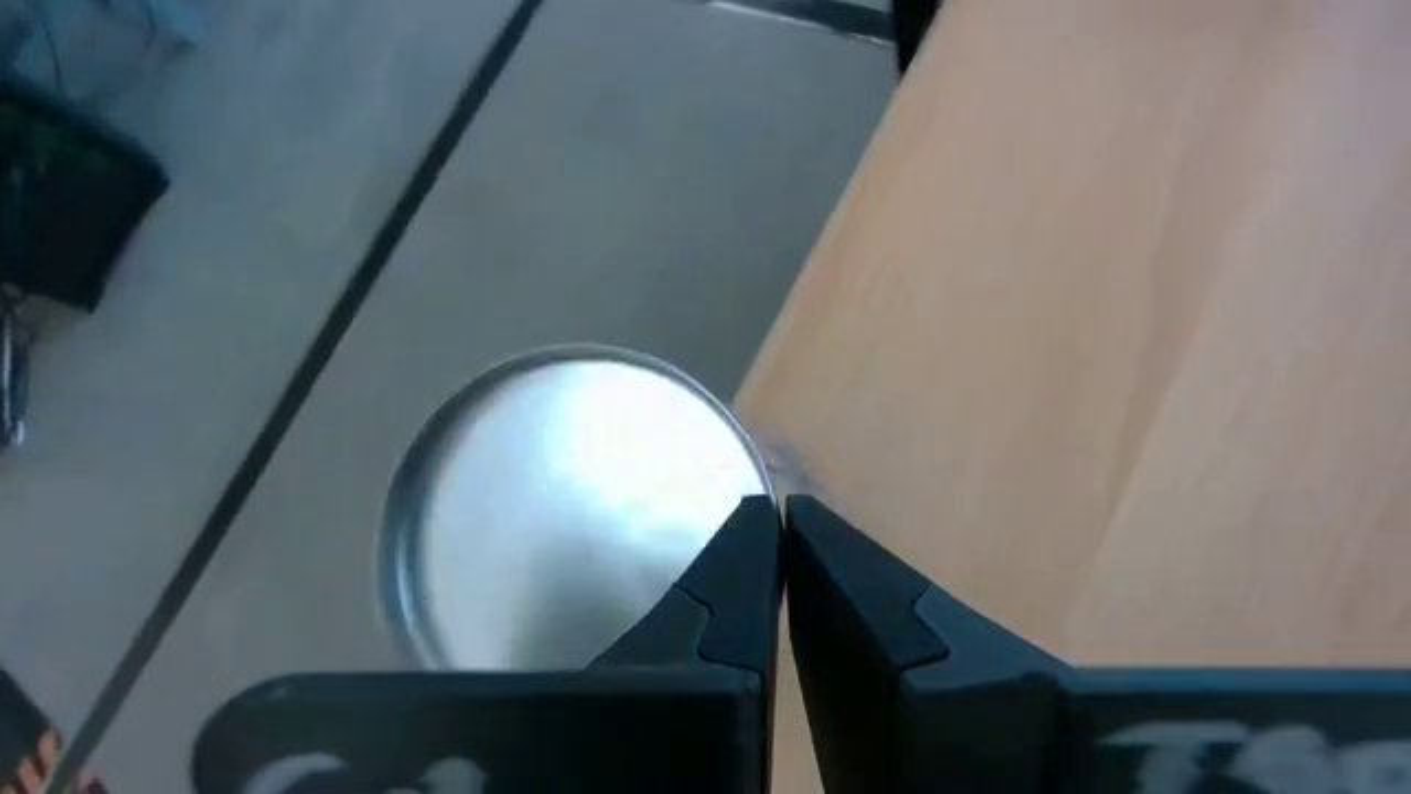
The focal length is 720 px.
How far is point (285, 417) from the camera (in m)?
1.384
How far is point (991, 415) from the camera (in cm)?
20.1
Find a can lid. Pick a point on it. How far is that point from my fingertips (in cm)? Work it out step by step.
Where the fingertips would meet: pixel (778, 529), depth ≈ 11.0 cm
Can lid: pixel (580, 470), depth ≈ 11.8 cm
Forward = object depth - fingertip depth = 11.8 - 11.0 = 0.8 cm
Right of the fingertips ≈ -3.2 cm
Down from the fingertips ≈ -0.8 cm
Total distance = √(forward² + right² + down²) = √(0.8² + (-3.2)² + (-0.8)²) = 3.4 cm
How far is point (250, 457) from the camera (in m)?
1.371
